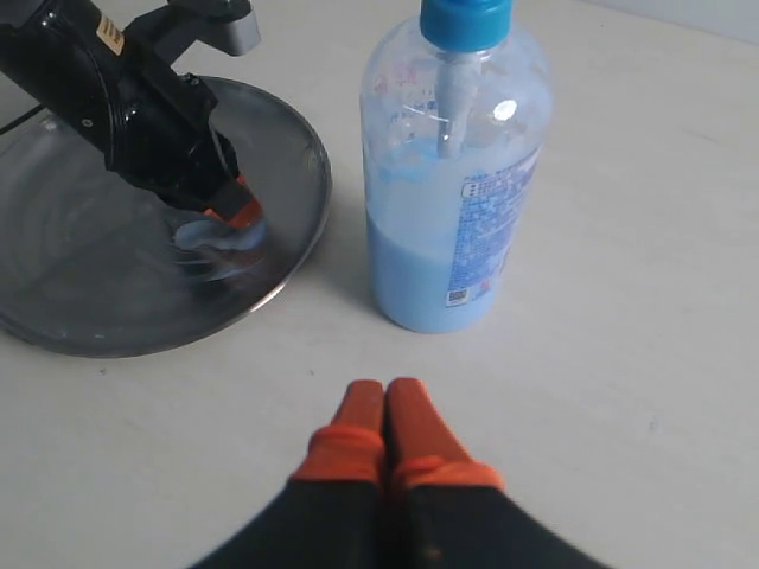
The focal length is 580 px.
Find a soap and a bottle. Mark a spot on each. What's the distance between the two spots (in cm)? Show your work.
Soap: pixel (208, 237), depth ~ 40.8 cm
Bottle: pixel (457, 155), depth ~ 24.5 cm
Gap in the image plane ~ 15.4 cm
Depth gap = 40.8 - 24.5 = 16.3 cm
Distance = sqrt(gap in the image plane**2 + depth gap**2) = sqrt(15.4**2 + 16.3**2) = 22.4 cm
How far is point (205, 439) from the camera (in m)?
0.34
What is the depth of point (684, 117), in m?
0.48
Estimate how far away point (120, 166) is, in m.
0.31
